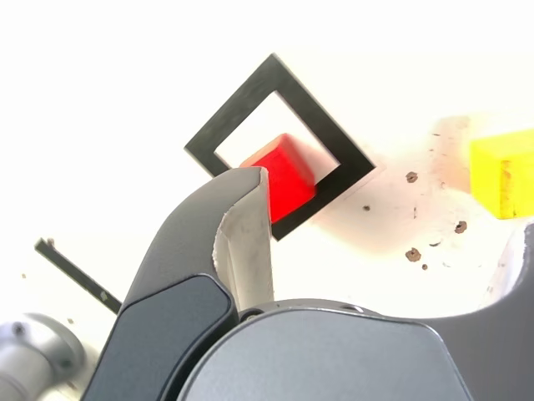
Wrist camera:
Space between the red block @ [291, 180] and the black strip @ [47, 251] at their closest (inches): 8.2 inches
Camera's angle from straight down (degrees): 25°
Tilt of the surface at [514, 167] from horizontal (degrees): 2°
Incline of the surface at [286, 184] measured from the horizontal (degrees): 2°
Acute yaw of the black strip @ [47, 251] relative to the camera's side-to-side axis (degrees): 45°
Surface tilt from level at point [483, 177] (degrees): 86°
